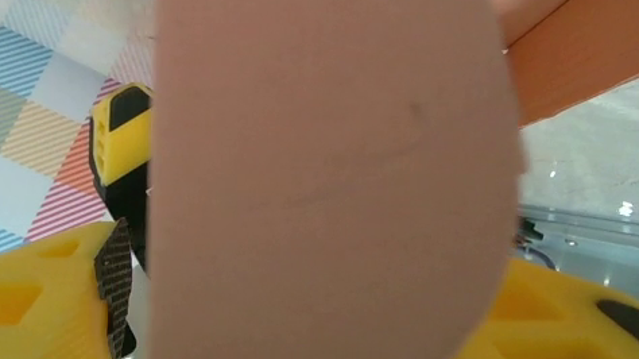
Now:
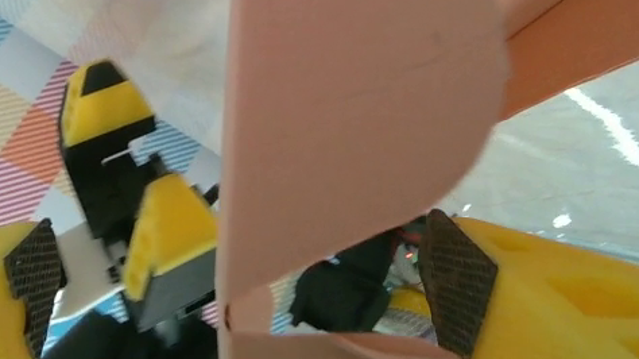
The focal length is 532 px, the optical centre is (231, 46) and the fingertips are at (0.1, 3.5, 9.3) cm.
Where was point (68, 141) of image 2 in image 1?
[103, 180]
